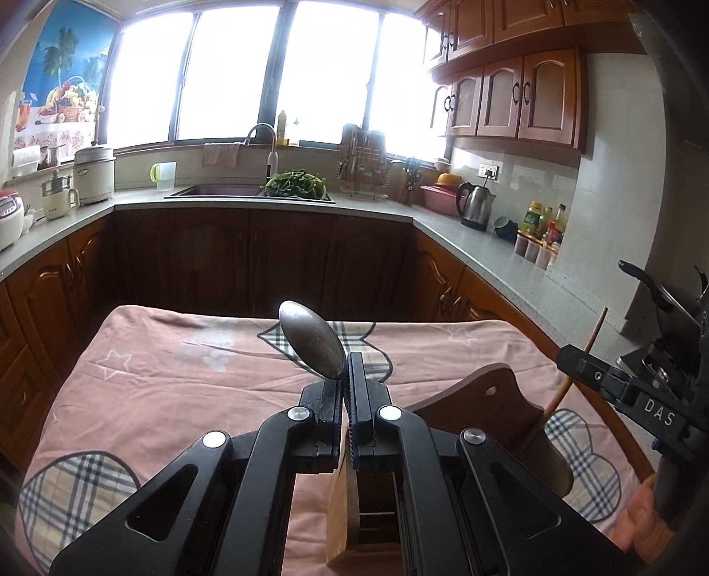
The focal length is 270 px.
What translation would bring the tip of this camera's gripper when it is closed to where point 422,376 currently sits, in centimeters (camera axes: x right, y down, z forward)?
(11.4, 8.7, 23.1)

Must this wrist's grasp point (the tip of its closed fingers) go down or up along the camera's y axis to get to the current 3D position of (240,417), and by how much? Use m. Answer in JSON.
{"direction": "down", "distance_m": 0.103}

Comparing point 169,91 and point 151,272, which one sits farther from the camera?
point 169,91

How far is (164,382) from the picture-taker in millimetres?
274

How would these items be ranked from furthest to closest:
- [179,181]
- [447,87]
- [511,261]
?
[179,181] → [447,87] → [511,261]

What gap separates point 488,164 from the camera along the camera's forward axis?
1.331 m

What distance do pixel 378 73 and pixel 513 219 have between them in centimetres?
132.3

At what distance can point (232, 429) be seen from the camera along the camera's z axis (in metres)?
0.245

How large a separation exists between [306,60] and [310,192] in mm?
1074

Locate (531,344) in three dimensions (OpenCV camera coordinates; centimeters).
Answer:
(38.2, 10.9, 44.5)

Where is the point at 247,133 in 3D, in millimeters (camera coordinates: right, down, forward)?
(-620, -1034, 1512)

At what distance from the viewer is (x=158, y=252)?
105.5 cm

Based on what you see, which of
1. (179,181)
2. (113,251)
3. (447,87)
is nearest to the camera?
(113,251)

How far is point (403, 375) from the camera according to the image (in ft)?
1.180

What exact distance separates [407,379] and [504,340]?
0.249 meters

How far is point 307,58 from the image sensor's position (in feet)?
4.344

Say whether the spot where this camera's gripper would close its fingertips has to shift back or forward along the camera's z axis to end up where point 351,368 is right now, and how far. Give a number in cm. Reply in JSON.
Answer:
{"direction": "back", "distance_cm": 2.3}

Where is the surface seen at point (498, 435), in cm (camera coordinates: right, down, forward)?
(9.8, 9.1, 13.3)

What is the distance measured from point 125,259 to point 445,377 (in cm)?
140.1

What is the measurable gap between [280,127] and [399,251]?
39.80 inches

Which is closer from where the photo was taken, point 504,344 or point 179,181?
point 504,344

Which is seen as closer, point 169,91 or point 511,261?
point 511,261

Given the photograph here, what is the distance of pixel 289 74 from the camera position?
4.479ft

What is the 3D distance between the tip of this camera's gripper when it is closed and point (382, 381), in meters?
0.237

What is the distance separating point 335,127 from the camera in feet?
5.180

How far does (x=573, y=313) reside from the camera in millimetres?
508

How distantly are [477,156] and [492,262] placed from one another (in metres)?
1.114
